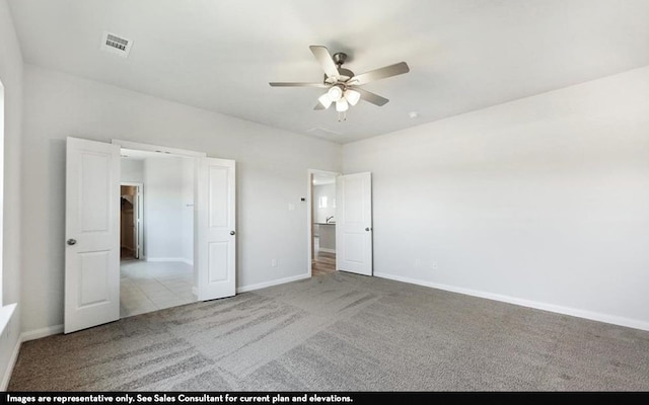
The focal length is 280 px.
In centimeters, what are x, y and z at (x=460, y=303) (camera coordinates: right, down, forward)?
(188, 139, 390)

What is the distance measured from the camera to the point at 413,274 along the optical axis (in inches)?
195

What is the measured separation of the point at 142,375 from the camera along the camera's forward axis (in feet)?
7.18

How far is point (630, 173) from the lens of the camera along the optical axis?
3.13 metres

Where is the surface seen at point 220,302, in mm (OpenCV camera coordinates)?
(-1453, 1396, 3957)

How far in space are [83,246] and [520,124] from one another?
5.52 metres

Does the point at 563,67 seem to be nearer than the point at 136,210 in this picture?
Yes

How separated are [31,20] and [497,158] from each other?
520cm

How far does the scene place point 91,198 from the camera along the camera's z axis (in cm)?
310

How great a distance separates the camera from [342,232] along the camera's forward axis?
19.7 feet

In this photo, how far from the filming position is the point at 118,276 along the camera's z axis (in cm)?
325

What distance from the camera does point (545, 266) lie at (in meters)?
3.63

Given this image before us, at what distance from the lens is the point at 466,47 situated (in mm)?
2623

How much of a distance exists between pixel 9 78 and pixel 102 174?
116cm

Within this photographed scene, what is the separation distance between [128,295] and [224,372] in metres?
3.01

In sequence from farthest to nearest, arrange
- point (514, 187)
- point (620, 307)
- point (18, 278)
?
point (514, 187) > point (620, 307) > point (18, 278)

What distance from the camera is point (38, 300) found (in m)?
2.88

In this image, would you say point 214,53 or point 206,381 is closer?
point 206,381

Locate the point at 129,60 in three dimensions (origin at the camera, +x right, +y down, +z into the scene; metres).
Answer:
(-1.95, -1.42, 2.82)

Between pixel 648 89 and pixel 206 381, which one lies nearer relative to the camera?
pixel 206 381

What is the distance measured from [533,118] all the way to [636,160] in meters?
1.11

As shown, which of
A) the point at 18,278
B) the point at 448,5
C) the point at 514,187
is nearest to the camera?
the point at 448,5

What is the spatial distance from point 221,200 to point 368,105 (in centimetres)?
256
